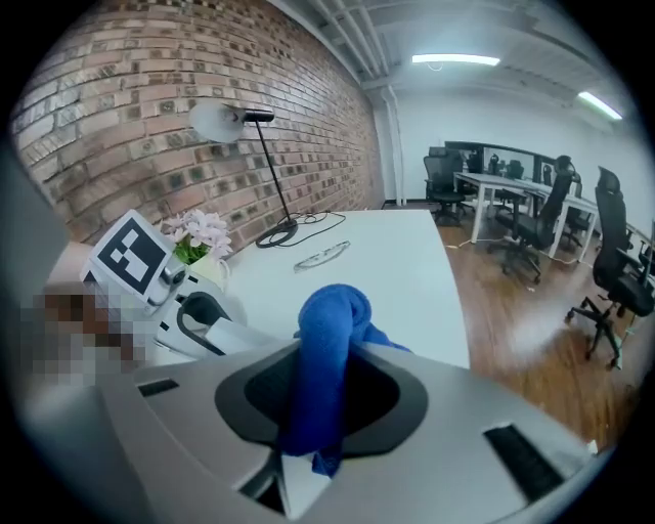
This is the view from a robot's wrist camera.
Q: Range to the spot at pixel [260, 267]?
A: 14.7 inches
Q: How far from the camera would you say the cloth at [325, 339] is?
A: 3.1 inches
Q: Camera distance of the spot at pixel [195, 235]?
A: 10.8 inches
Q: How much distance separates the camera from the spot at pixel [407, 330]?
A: 6.4 inches
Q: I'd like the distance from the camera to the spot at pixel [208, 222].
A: 12.2 inches
